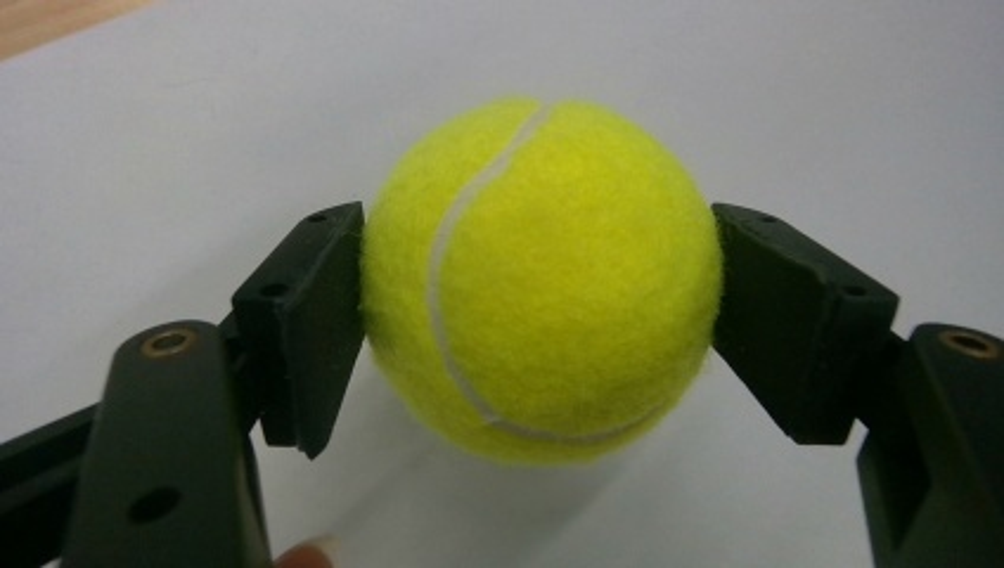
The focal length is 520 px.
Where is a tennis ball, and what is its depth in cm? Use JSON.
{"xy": [541, 254], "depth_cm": 8.4}
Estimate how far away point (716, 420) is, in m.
0.144
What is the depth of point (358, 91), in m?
0.173
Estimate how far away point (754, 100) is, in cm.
19.2
